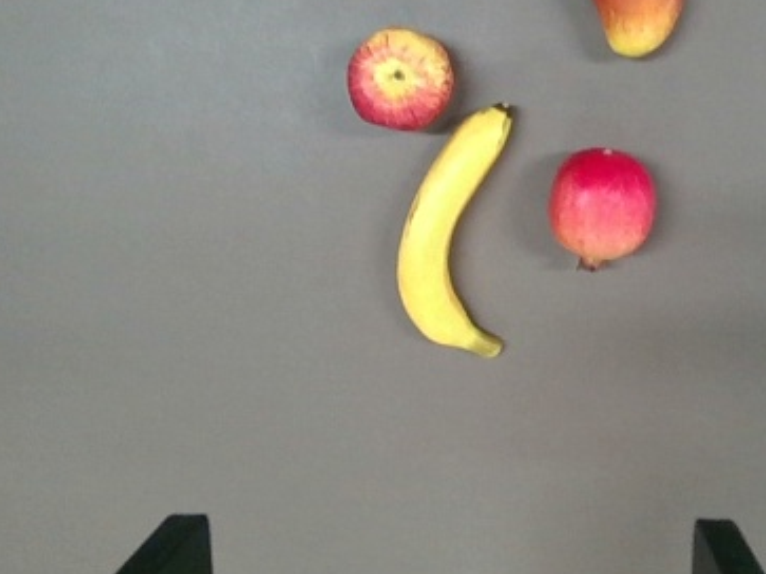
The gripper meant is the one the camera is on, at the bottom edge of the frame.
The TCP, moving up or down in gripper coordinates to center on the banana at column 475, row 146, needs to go 0.100 metres up.
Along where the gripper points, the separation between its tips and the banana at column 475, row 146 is 0.435 metres.
